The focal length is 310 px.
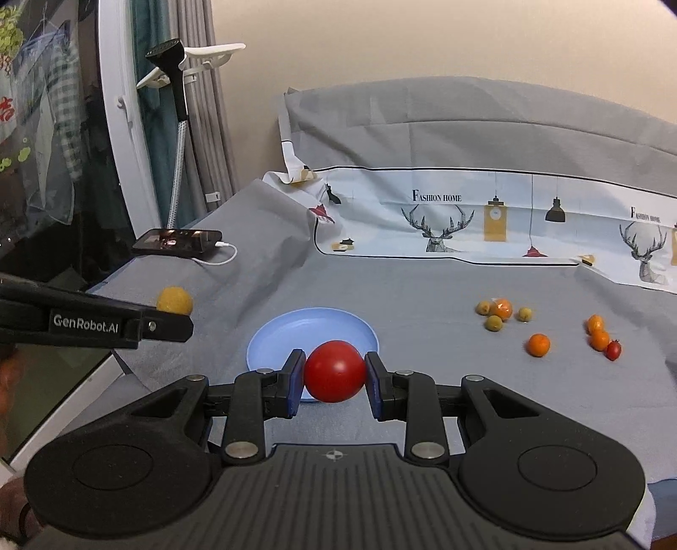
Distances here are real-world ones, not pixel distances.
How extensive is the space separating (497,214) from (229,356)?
68.3 centimetres

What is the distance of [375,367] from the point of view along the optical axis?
0.376 ft

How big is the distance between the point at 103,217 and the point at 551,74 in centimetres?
192.8

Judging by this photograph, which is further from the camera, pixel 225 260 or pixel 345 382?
pixel 225 260

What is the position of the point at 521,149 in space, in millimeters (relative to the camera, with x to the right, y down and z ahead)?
(448, -323, 621)

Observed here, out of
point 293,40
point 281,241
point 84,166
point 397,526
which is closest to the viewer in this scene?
point 397,526

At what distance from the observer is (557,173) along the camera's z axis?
0.600 metres

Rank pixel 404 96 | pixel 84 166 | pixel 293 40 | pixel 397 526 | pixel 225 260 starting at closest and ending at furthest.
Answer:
pixel 397 526 < pixel 225 260 < pixel 404 96 < pixel 293 40 < pixel 84 166

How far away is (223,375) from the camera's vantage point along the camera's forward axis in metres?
0.438

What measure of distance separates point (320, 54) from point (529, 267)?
887mm

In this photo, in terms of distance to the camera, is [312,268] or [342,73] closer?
[312,268]

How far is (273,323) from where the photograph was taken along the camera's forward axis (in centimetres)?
51.6

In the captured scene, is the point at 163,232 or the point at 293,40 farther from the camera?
the point at 293,40

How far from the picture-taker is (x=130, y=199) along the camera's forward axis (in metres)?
1.001

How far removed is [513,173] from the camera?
0.653m

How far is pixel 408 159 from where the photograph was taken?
2.424 feet

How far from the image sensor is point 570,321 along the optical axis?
470 millimetres

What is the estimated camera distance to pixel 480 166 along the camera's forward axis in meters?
0.682

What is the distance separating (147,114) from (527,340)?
126.9cm

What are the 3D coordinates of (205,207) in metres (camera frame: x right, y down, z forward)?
(-0.468, -0.271, 1.045)

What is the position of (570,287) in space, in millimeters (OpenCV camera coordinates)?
(501, 9, 545)

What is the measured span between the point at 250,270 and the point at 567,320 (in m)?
0.593

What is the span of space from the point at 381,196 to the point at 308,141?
256 mm
